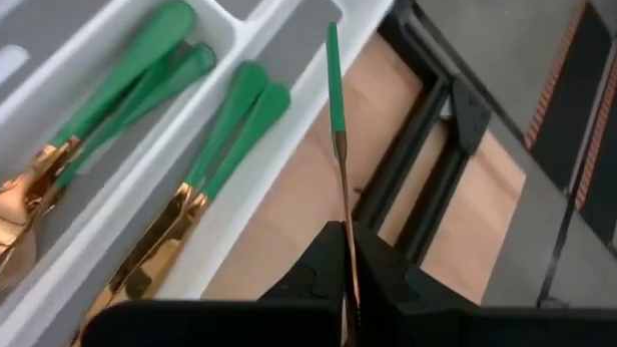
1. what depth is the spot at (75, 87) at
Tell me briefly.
Maybe 18.5 cm.
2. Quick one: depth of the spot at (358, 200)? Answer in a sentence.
The spot at (358, 200) sits about 27.3 cm away.
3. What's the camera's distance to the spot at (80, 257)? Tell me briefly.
Roughly 17.0 cm from the viewpoint.
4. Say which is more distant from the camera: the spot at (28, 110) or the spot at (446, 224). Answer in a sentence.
The spot at (446, 224) lies farther out.
